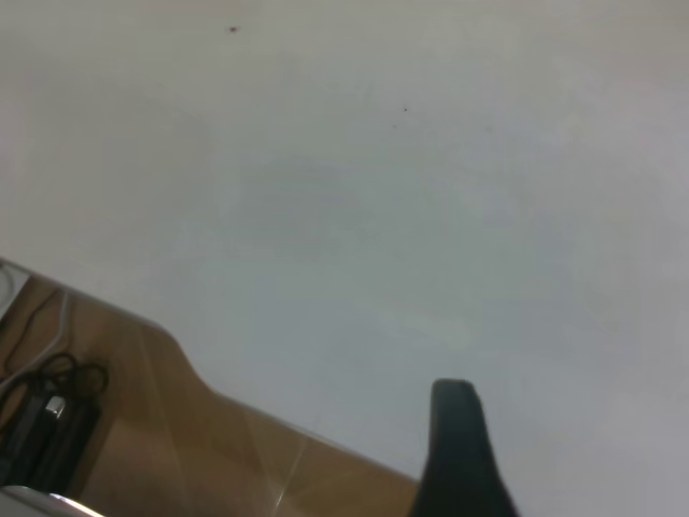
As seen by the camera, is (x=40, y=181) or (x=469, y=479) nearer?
(x=469, y=479)

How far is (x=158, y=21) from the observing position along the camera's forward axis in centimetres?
53.8

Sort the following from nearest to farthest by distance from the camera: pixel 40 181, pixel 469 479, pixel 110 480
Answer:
pixel 469 479, pixel 40 181, pixel 110 480

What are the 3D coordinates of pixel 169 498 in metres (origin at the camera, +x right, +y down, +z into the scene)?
(-0.314, 0.435, 1.225)

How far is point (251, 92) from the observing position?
51.0 cm

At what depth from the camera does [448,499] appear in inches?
3.40

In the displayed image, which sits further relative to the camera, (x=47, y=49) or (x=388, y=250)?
(x=47, y=49)

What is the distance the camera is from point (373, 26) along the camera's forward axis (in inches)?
20.98

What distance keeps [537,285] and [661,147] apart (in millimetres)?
149

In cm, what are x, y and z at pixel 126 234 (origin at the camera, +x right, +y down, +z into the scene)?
(-15.0, -2.1, 46.5)

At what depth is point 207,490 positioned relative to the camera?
1.226m

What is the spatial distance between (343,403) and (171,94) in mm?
274

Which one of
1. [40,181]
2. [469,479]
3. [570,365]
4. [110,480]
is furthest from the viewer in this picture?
[110,480]

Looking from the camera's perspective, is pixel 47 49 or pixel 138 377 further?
pixel 138 377

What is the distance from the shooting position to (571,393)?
417mm

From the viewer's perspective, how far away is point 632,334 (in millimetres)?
431

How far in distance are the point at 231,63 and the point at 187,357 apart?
23.9 centimetres

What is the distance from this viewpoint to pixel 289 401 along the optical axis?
1.370 feet

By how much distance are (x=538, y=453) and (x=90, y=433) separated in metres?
1.077

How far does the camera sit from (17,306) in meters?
1.368

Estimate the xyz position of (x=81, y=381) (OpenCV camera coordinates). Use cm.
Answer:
(-51.1, 23.4, 131.1)

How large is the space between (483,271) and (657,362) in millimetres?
122

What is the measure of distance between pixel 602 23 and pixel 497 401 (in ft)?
1.058
